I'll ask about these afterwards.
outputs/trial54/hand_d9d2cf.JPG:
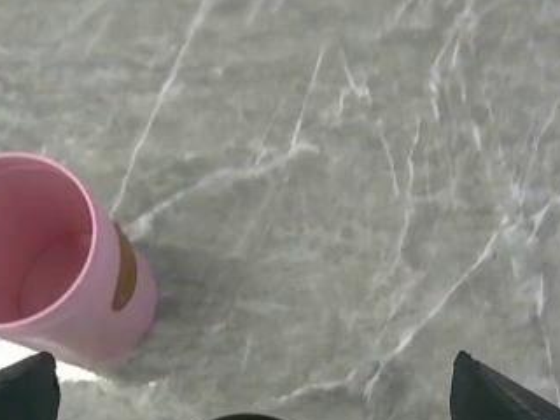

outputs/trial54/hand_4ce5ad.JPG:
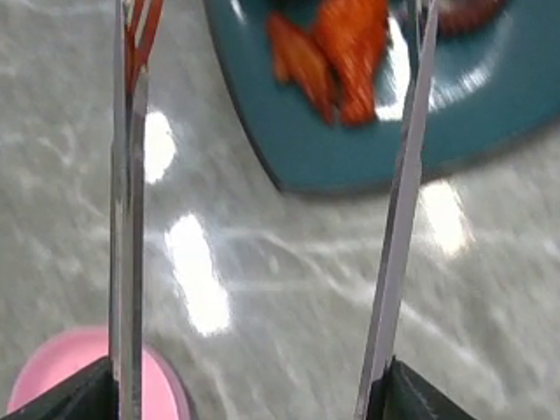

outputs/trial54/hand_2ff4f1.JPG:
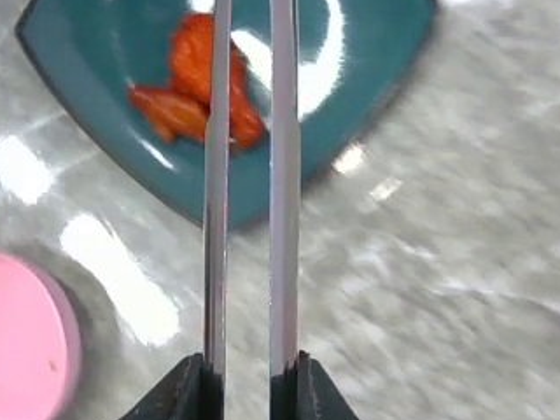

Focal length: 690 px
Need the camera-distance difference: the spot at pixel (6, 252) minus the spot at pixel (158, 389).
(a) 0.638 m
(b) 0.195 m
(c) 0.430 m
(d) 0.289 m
(d) 0.289 m
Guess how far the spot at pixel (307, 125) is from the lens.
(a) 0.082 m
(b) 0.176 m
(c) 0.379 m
(c) 0.379 m
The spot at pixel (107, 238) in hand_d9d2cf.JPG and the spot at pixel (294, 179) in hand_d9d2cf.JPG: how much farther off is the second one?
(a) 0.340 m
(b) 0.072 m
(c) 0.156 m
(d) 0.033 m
(c) 0.156 m
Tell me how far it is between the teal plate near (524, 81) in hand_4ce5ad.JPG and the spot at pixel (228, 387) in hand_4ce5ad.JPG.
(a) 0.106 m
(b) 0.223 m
(b) 0.223 m
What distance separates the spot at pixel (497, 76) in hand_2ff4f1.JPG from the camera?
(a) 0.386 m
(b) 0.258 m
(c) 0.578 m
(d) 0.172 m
(a) 0.386 m
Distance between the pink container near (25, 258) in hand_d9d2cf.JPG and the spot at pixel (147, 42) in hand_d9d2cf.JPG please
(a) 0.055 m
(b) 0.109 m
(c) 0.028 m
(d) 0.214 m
(d) 0.214 m
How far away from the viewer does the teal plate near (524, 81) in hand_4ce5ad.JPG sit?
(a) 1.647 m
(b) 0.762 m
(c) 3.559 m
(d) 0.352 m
(d) 0.352 m
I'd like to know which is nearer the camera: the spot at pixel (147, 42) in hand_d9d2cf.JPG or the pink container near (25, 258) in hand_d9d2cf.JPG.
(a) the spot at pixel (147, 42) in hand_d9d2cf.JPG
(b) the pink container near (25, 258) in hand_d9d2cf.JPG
(b) the pink container near (25, 258) in hand_d9d2cf.JPG
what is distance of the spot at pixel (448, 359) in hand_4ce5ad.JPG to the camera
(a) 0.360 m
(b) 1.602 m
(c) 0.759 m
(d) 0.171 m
(a) 0.360 m
